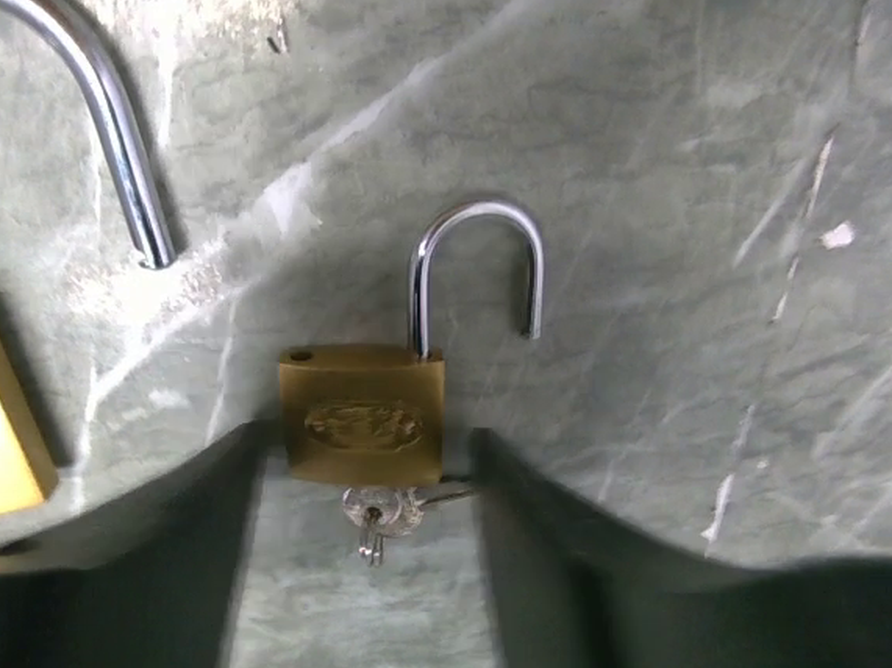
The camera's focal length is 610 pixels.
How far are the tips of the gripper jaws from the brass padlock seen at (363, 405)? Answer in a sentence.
Distance is 1.7 centimeters.
